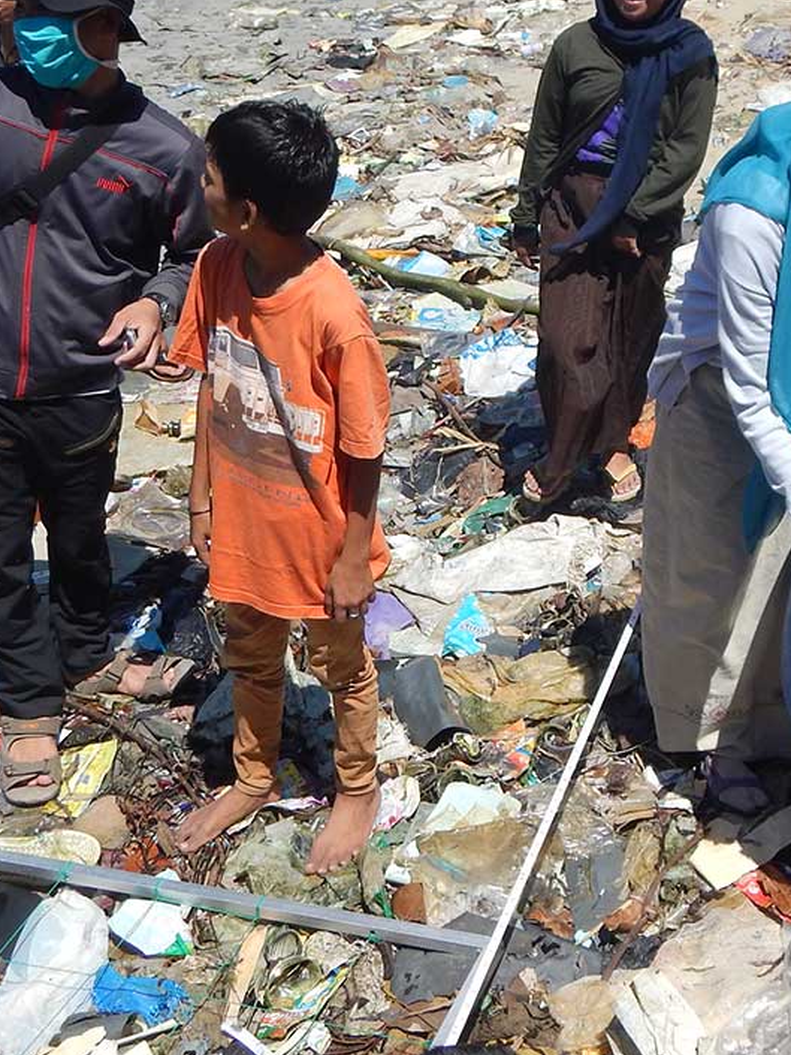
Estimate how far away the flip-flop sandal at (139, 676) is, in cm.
344.3
